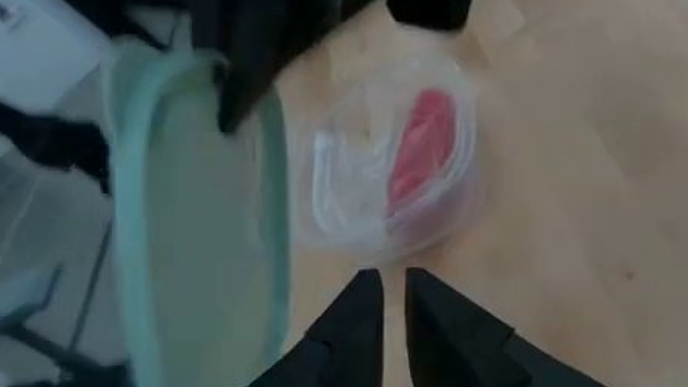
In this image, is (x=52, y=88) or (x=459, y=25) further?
(x=52, y=88)

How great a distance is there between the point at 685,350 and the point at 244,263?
0.744 ft

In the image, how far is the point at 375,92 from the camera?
55.2cm

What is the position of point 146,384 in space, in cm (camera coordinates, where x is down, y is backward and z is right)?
(6.0, -15.6, -6.2)

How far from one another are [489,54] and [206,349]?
15.32 inches

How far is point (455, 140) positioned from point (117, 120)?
1.029 feet

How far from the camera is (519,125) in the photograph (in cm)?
39.8

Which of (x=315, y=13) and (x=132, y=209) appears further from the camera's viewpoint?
(x=315, y=13)

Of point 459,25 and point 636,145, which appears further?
point 636,145

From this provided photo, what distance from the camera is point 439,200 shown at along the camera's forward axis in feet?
1.335

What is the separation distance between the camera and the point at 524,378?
59 mm

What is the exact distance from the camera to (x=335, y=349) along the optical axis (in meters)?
0.067

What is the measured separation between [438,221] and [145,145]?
0.888ft

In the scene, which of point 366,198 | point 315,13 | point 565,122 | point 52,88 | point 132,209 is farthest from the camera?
point 52,88

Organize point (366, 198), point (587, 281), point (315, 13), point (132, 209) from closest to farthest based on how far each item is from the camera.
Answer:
point (132, 209), point (315, 13), point (587, 281), point (366, 198)

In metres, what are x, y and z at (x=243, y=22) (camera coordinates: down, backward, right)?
(-0.072, -0.212, -0.043)

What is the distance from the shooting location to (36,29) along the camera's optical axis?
10.274 feet

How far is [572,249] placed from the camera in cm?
31.6

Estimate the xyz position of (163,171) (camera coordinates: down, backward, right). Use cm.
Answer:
(-0.8, -18.1, -6.5)

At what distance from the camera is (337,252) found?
17.76 inches

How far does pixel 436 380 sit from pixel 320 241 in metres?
0.393

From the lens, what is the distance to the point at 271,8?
211 millimetres

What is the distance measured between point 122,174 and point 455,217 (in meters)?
0.276
